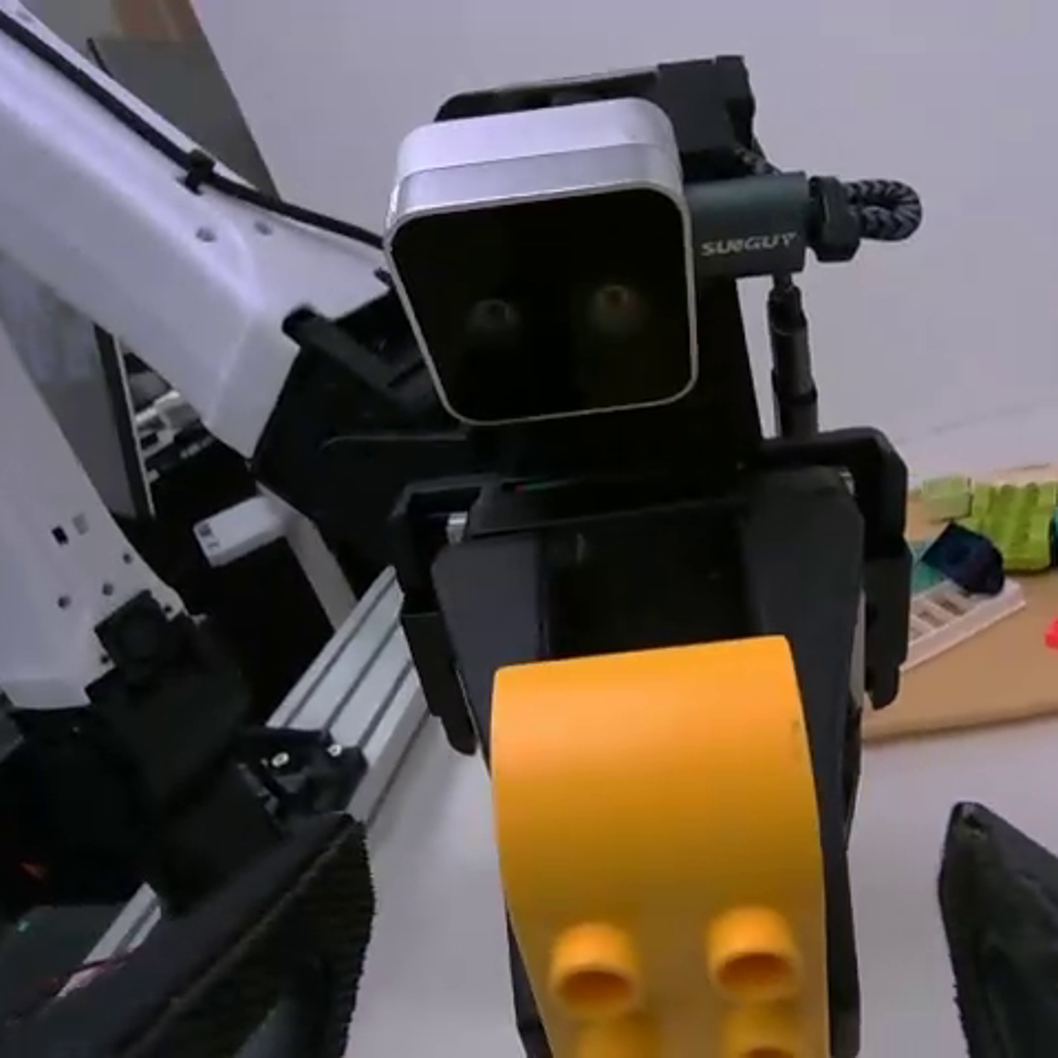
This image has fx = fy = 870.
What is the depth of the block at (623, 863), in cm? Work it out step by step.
Physical size ≈ 3.2 cm
Opposite edges: (500, 876), (820, 844)
Apparent size = sqrt((820 - 500)^2 + (876 - 844)^2) = 322 px
Depth = focal length * physical size / apparent size = 870 * 3.2 / 322 = 8.6 cm
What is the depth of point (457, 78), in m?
0.688
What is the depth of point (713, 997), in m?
0.091
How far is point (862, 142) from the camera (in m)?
0.675
